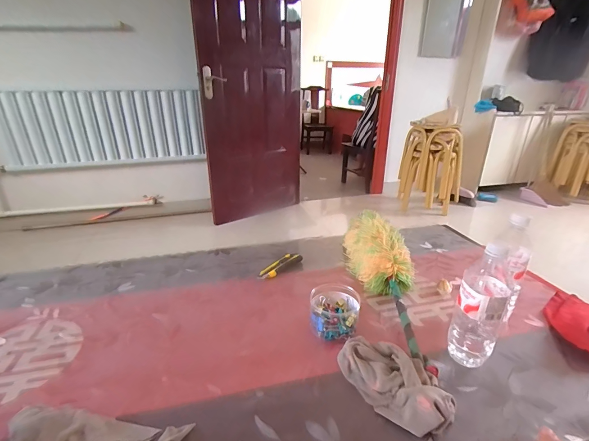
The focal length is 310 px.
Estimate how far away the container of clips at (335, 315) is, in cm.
63.4
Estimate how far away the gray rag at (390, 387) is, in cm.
49.9
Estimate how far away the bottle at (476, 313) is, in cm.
51.9
